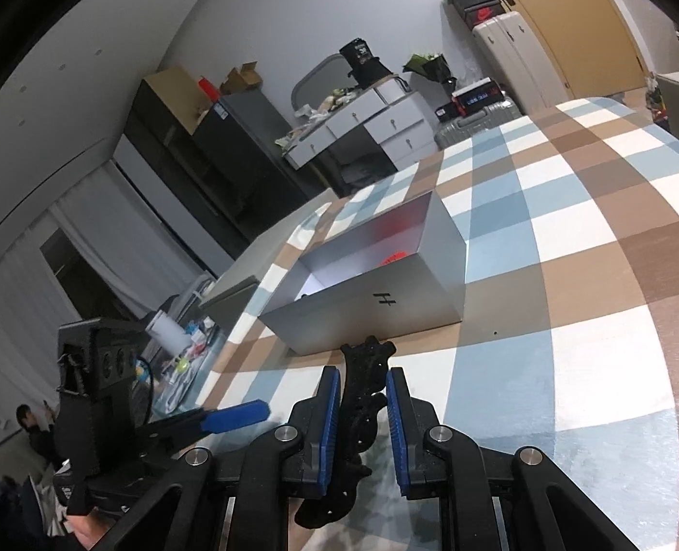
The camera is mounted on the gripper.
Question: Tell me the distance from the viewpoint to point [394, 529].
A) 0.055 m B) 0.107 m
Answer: B) 0.107 m

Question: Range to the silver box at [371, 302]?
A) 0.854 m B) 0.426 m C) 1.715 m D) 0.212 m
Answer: D) 0.212 m

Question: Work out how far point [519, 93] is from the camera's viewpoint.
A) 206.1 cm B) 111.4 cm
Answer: B) 111.4 cm

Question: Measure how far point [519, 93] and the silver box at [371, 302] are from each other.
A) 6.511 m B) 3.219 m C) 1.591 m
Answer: C) 1.591 m

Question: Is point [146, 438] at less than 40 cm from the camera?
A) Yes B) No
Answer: A) Yes

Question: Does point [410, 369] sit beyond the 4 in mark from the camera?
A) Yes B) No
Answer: A) Yes

